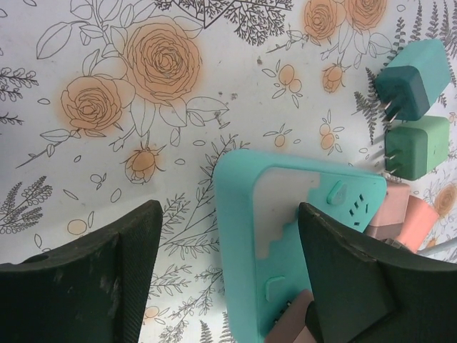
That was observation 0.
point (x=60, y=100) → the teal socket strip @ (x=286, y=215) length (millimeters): 124
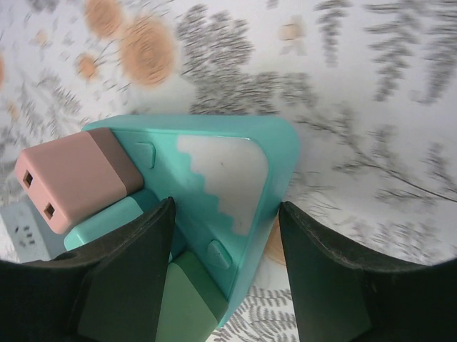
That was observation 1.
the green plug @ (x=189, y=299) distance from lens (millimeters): 137
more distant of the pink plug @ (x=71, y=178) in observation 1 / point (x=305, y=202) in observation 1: point (x=305, y=202) in observation 1
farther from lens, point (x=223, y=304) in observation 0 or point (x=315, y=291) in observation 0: point (x=223, y=304) in observation 0
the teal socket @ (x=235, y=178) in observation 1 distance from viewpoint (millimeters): 123
